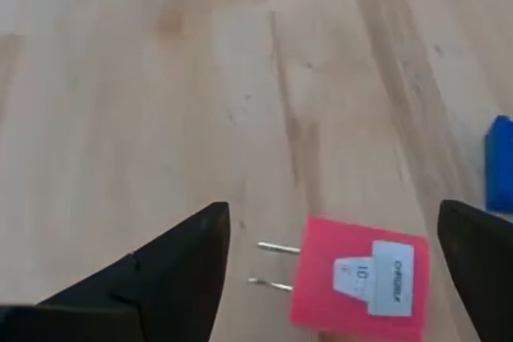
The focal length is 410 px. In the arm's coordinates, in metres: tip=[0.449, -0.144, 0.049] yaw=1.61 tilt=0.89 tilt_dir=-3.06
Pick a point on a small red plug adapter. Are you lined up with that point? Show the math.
Small red plug adapter: at (361, 281)
Spot straight below the gripper: (332, 237)
Error right in the picture ~ 0.007 m
Error up in the picture ~ -0.013 m
Picture right, in the arm's axes = (cos(yaw), sin(yaw)) = (cos(1.61), sin(1.61)) = (-0.039, 0.999)
Picture up, in the arm's axes = (-sin(yaw), cos(yaw)) = (-0.999, -0.039)
Move = error right * picture right + error up * picture up = 0.007 * (-0.039, 0.999) + (-0.013) * (-0.999, -0.039) = (0.013, 0.007) m
Target = tip + move = (0.449, -0.144) + (0.013, 0.007) = (0.462, -0.137) m
Distance to move = sqrt(0.013**2 + 0.007**2) = 0.015 m
Lined up (within 0.02 m)? 0.015 < 0.02, so yes
